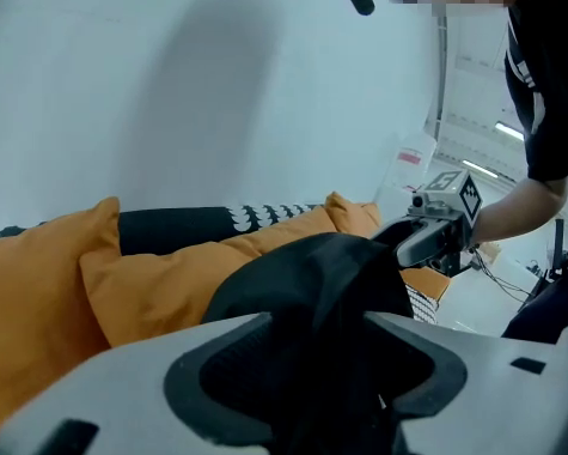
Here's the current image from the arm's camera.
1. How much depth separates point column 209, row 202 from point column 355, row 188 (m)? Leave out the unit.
0.518
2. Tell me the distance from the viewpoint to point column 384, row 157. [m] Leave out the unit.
1.059
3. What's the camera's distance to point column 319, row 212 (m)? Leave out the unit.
0.504
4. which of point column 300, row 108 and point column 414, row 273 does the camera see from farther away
point column 414, row 273
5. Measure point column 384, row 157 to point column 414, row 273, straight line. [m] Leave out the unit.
0.792
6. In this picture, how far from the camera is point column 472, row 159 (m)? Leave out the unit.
2.945
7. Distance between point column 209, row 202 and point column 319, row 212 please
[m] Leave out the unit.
0.287
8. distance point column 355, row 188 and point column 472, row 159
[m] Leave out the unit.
5.119
